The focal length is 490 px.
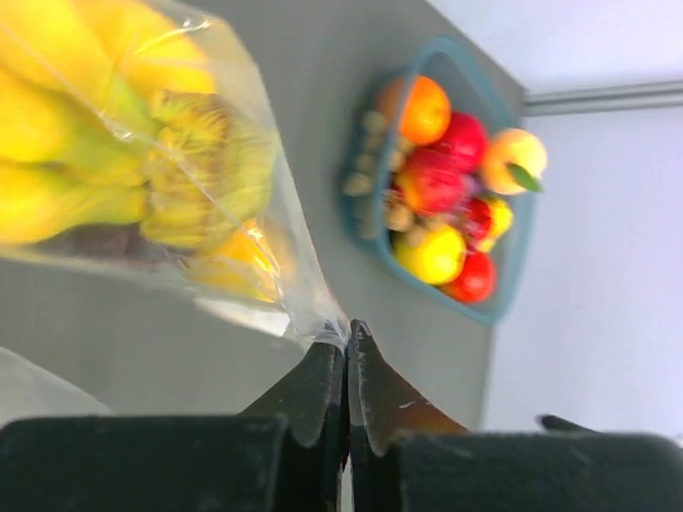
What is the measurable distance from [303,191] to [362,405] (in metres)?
0.394

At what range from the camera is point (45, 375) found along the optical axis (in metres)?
0.306

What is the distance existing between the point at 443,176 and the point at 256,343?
0.234 metres

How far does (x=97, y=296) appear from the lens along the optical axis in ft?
1.082

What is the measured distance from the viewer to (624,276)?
2.551 ft

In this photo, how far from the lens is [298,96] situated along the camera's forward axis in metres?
0.448

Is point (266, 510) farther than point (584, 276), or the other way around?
point (584, 276)

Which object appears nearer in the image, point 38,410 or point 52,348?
point 38,410

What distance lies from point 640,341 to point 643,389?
0.241 ft

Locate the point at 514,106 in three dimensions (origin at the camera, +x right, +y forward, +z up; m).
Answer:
(0.286, 0.814, 0.248)

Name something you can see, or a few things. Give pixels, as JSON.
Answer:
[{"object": "bag", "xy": [224, 117]}, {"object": "yellow bananas", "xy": [35, 129]}]

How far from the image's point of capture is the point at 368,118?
19.28 inches

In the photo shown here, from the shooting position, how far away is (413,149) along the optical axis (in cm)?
49.3

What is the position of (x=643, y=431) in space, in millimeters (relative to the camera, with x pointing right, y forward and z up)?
(467, 742, -271)

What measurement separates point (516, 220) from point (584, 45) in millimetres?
272

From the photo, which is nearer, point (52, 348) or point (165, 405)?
point (52, 348)

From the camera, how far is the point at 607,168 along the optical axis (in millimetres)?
806

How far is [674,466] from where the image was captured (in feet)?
0.104
